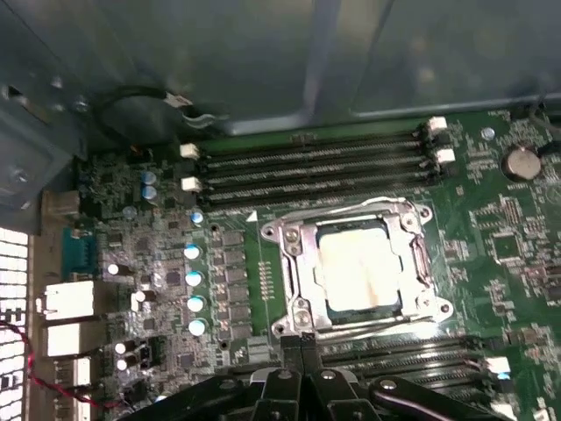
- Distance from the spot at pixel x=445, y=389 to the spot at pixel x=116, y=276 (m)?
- Roughly 0.192 m.
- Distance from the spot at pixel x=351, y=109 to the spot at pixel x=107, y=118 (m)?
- Roughly 0.135 m.
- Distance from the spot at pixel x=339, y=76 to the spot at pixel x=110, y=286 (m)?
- Roughly 0.167 m.
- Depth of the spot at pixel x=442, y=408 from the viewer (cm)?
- 9.2 cm, roughly.
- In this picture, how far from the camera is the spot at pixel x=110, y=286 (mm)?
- Roughly 193 mm from the viewpoint.
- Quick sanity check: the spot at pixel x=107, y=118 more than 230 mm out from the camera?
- no
